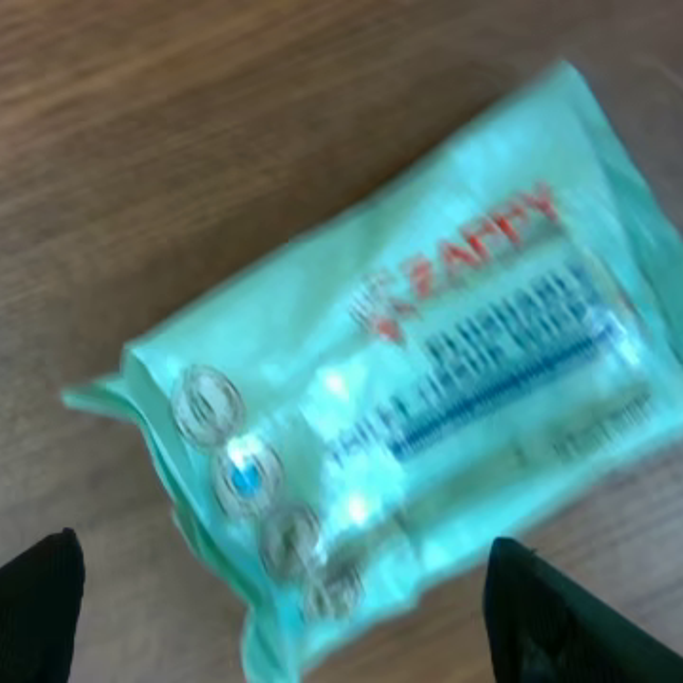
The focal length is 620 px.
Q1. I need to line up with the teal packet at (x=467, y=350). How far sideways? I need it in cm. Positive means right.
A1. 3.6

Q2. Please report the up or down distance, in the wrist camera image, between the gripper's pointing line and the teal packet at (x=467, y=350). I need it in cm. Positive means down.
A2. -2.0

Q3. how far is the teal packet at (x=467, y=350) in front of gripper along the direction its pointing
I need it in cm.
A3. 3.6

